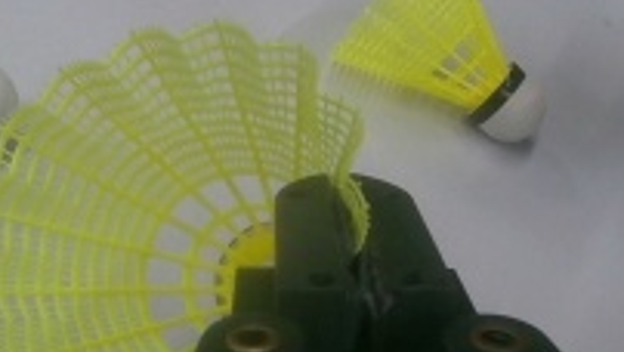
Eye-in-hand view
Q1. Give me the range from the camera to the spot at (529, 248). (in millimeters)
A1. 242mm.

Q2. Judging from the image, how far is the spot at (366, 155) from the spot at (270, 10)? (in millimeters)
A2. 89mm.

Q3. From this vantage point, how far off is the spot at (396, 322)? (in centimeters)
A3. 7.9cm.

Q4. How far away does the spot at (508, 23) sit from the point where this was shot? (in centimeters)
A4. 34.5cm.

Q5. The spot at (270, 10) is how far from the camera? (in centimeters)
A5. 29.6cm.

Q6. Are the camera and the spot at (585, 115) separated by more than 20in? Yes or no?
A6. No.

